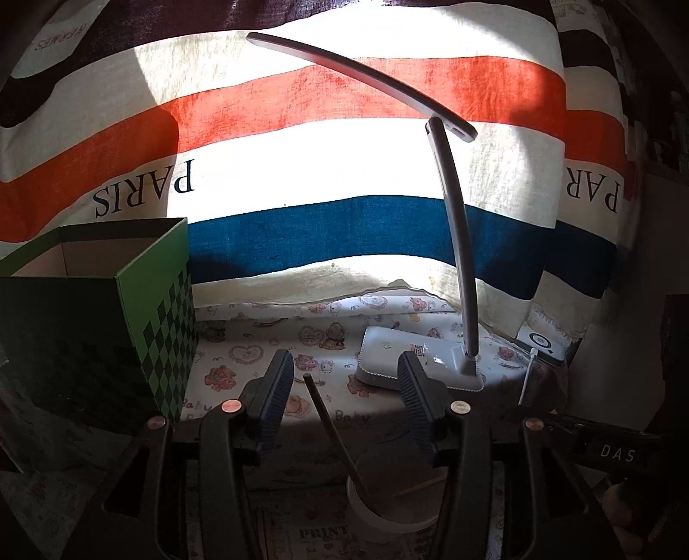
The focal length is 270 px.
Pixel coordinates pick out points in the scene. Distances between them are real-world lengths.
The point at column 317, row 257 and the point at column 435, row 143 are 6.2 in apart.
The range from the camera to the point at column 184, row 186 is 8.4 in.
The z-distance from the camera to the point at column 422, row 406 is 3.2 in.
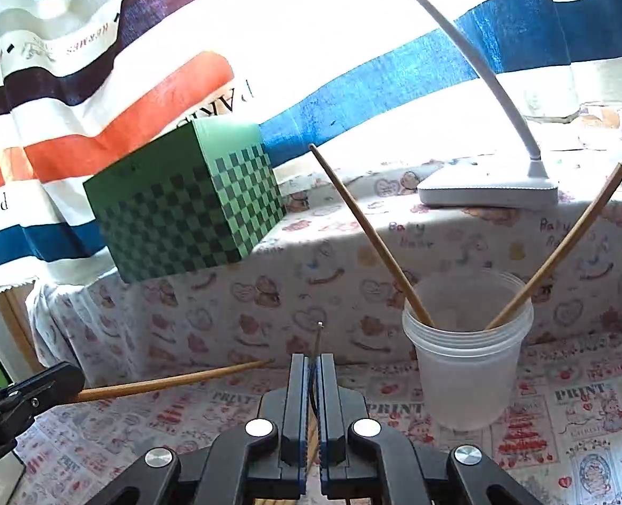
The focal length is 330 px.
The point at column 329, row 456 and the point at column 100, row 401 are 19.1 in apart.
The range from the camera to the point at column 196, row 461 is 2.6 in.
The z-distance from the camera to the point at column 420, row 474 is 2.2 in.
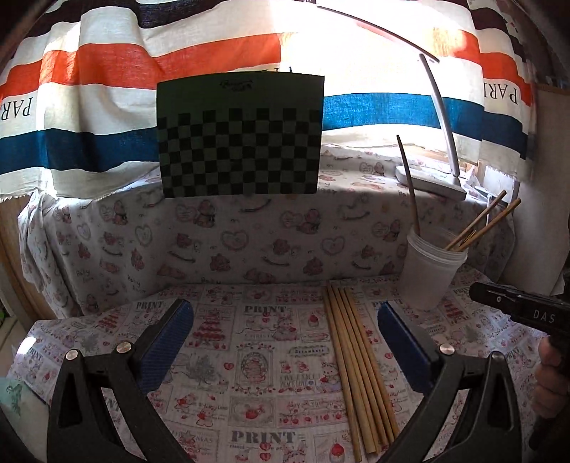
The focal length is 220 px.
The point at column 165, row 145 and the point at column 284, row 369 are 10.3 in apart.
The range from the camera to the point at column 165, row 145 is 7.5 in.
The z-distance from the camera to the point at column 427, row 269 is 9.4 in.
